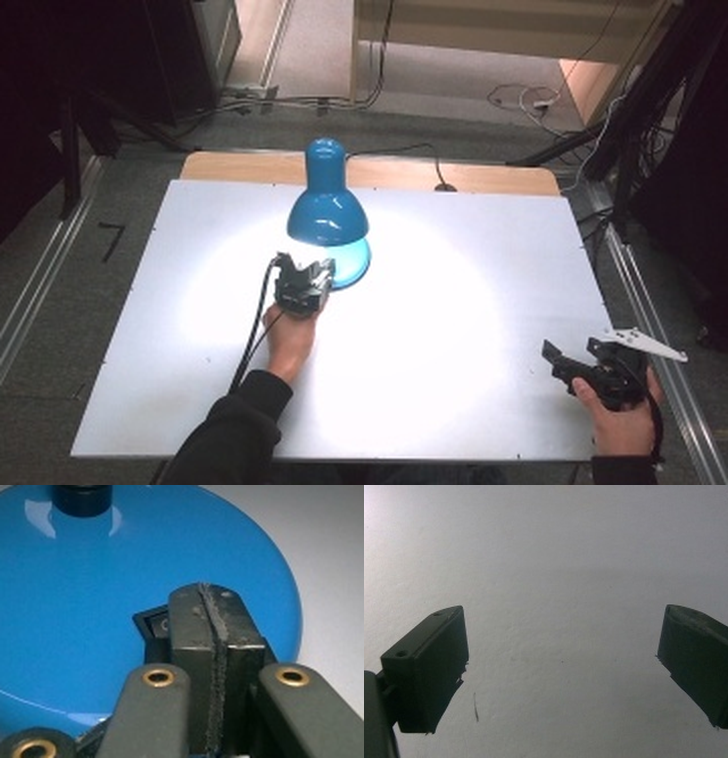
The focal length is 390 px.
Query: The black rocker switch near (152, 619) is how far from the camera? Use cm. Number only.
Result: 12.4
Query: Which is farther out, the surface at (156, 582) or the surface at (357, 592)?
Result: surface at (357, 592)
Query: How far back from the lens is the surface at (106, 653)? Use cm. Number only.
Result: 11.6
Query: Which is closer: the surface at (250, 639), the surface at (322, 624)?
Result: surface at (250, 639)
Query: depth of the surface at (323, 509)
Use cm. Number only.
Result: 22.8
Query: Could you estimate how far the surface at (174, 703) is from the camera? Use cm. Number only.
Result: 6.5
